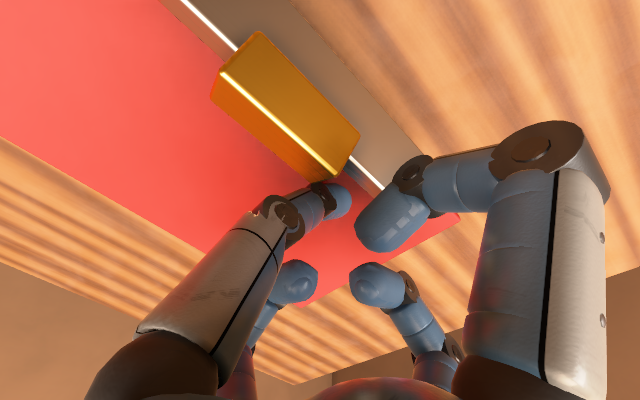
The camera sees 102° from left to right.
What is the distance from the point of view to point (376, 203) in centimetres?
9.0

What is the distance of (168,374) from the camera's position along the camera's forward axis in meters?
0.040

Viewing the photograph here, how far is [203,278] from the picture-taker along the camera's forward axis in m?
0.055

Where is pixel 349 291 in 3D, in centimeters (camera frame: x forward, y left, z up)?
(39.5, -4.5, -13.9)

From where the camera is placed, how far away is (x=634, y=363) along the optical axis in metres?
0.938

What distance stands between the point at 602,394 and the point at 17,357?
1556 millimetres

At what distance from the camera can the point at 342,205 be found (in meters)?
0.125

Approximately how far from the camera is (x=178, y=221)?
17.4 centimetres

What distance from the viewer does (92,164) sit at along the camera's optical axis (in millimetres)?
151

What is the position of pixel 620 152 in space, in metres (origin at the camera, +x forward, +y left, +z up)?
(0.242, -0.279, 0.044)

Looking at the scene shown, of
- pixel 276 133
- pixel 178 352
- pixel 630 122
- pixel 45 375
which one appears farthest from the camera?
pixel 45 375

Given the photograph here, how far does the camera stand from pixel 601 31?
0.189m

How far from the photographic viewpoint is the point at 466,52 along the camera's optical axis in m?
0.202

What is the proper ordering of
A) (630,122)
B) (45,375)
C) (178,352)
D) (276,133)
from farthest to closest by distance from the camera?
(45,375) > (630,122) > (276,133) > (178,352)

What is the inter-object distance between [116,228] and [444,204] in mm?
409

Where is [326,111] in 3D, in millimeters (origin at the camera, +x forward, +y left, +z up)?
(92, -2, 31)

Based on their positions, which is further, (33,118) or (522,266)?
(33,118)

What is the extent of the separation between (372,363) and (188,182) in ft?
6.341

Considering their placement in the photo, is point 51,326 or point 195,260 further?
point 51,326

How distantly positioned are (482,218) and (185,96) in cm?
31.2

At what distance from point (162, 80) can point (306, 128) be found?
0.271ft

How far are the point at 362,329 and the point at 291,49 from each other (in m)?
0.466

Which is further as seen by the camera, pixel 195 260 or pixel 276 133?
pixel 195 260
